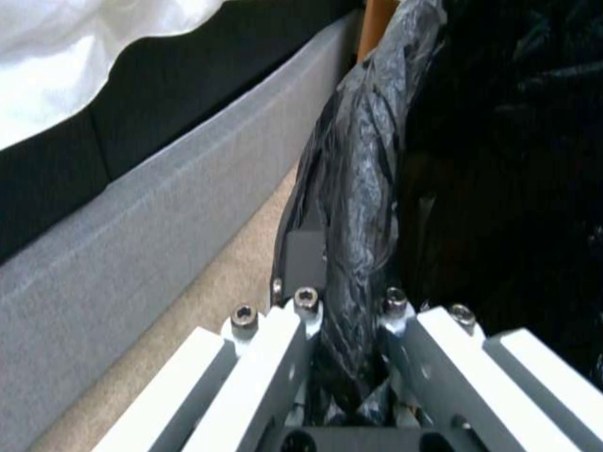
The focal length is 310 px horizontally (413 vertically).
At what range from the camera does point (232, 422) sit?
6.2 centimetres

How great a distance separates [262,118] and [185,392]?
20.63 inches

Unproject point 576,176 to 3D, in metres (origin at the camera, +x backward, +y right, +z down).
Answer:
(-0.197, 0.176, -0.024)

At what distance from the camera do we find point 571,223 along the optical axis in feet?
0.707

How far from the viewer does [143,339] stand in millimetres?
459

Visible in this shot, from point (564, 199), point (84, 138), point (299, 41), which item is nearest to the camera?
point (564, 199)

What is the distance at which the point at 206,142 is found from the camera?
465 millimetres

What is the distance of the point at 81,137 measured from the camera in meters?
0.320

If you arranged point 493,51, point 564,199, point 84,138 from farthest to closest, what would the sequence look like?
1. point 84,138
2. point 564,199
3. point 493,51

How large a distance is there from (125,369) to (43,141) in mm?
254

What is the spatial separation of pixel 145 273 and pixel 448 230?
1.235 ft

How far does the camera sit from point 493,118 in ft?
0.633

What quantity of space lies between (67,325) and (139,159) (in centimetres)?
16.6

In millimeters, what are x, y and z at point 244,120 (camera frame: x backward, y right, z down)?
(-521, -96, -134)

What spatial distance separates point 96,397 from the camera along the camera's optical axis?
0.405 metres

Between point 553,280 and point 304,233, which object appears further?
point 553,280

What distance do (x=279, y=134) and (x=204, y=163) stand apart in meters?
0.221

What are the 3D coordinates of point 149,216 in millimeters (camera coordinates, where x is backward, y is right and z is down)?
(-395, -195, -9)

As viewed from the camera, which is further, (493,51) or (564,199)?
(564,199)

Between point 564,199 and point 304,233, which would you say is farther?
point 564,199

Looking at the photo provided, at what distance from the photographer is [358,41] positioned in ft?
3.336

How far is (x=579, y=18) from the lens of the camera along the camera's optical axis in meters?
0.152

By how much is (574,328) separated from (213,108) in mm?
488
